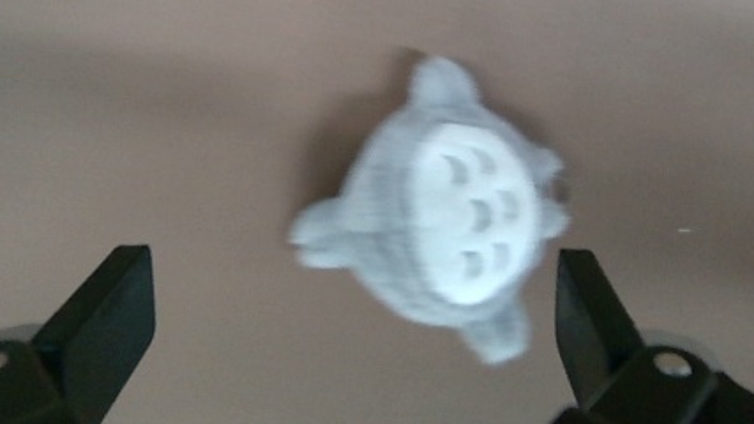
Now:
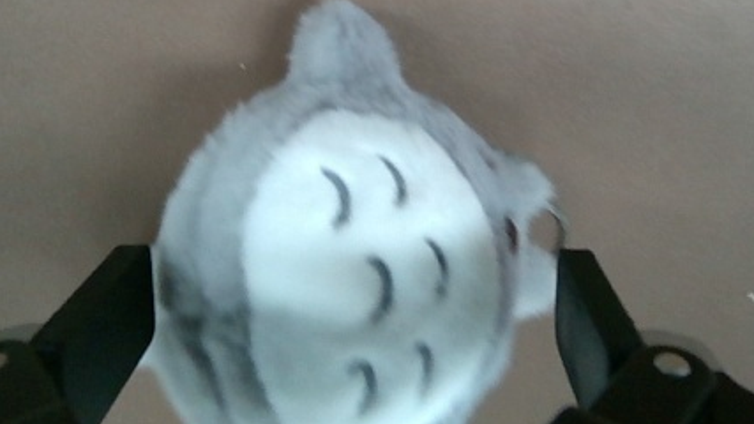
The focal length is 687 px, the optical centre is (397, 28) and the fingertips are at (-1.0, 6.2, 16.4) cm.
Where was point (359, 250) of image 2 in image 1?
[470, 197]
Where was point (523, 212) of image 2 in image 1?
[540, 177]
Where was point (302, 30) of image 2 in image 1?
[419, 75]
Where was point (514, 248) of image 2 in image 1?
[538, 195]
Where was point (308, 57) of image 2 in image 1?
[426, 92]
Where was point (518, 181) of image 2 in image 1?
[538, 159]
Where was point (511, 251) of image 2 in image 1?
[543, 197]
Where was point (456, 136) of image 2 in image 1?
[511, 135]
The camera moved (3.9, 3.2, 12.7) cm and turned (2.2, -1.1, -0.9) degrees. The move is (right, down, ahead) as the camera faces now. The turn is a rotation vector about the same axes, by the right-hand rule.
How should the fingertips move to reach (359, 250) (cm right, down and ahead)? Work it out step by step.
Same point in image 1: (470, 197)
Lens distortion: small
Corrected for the turn = (470, 197) rotated by (-2.2, 1.1, 0.9) degrees = (481, 227)
Shift in x = 481 - 359 = 122 px
Pixels from centre = 481 - 397 = 84 px
Depth = (focal length * move right - pixels from centre * move ahead) / shift = (687 * 3.9 - 84 * 12.7) / 122 = (2679.3 - 1066.8) / 122 = 1612.5 / 122 = 13.2 cm
Right of the camera = (x - centre x) * depth / focal length = (359 - 397) * 13.2 / 687 = -0.7 cm
Down from the camera = (y - centre y) * depth / focal length = (250 - 28) * 13.2 / 687 = 4.3 cm
Offset = (right, down, depth) - fingertips = (-0.7, 4.3, 13.2) - (-1.0, 6.2, 16.4) = (0.3, -1.9, -3.2) cm
Is that point where the fingertips would close? no
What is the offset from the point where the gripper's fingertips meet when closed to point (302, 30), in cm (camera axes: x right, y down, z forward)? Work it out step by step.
Same point in image 1: (419, 75)
Lens distortion: small
Corrected for the turn = (419, 75) rotated by (-2.2, 1.1, 0.9) degrees = (431, 102)
Shift in x = 431 - 302 = 129 px
Pixels from centre = 431 - 397 = 34 px
Depth = (focal length * move right - pixels from centre * move ahead) / shift = (687 * 3.9 - 34 * 12.7) / 129 = (2679.3 - 431.8) / 129 = 2247.5 / 129 = 17.4 cm
Right of the camera = (x - centre x) * depth / focal length = (302 - 397) * 17.4 / 687 = -2.4 cm
Down from the camera = (y - centre y) * depth / focal length = (30 - 28) * 17.4 / 687 = 0.1 cm
Offset = (right, down, depth) - fingertips = (-2.4, 0.1, 17.4) - (-1.0, 6.2, 16.4) = (-1.4, -6.1, 1.0) cm
Is that point where the fingertips would close? no
